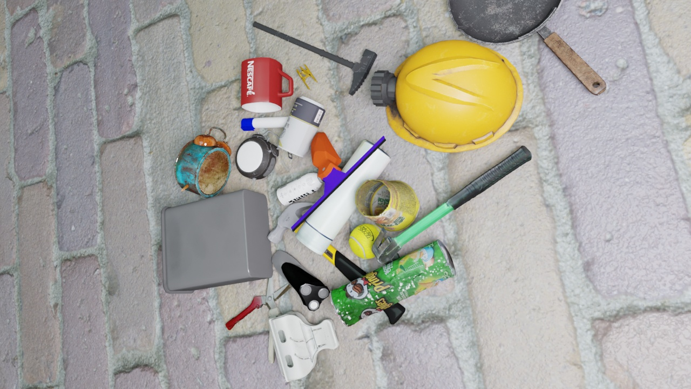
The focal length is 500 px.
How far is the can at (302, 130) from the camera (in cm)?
102.1
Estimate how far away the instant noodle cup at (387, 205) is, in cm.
90.1
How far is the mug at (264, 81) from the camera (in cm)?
106.0
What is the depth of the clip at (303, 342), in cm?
96.4
